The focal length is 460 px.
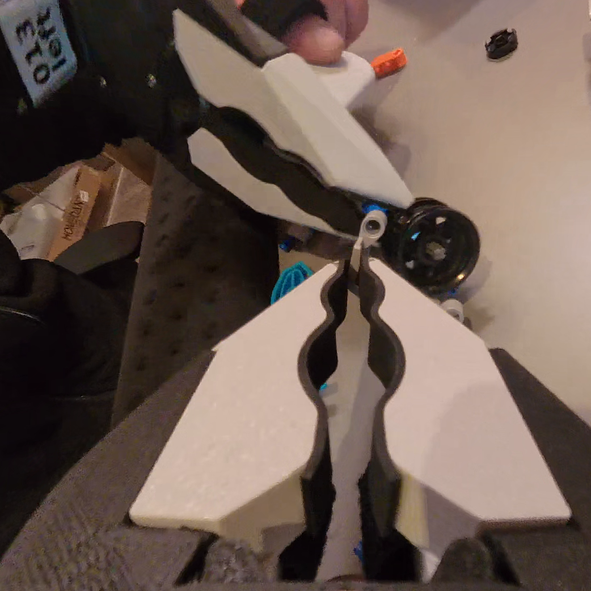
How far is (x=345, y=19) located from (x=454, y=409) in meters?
0.207

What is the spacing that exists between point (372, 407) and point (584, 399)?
2.98 inches

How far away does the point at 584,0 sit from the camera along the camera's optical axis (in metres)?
0.209

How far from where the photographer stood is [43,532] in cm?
6.6

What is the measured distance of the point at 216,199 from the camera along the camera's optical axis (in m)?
0.284

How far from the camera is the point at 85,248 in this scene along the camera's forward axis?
2.504 feet

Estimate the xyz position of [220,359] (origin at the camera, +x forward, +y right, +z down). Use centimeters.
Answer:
(9.4, -1.4, 1.3)

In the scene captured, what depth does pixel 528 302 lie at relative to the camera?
157mm

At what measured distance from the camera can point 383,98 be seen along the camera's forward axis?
26.9 centimetres

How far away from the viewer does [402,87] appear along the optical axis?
263mm

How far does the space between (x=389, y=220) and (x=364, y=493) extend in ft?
0.320

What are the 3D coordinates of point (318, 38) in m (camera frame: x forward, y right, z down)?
(0.176, 0.011, -0.097)

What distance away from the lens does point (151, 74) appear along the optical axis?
0.629 ft

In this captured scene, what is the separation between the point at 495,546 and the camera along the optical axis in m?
0.057

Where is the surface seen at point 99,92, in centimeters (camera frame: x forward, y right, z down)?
(23.0, -8.8, -9.5)
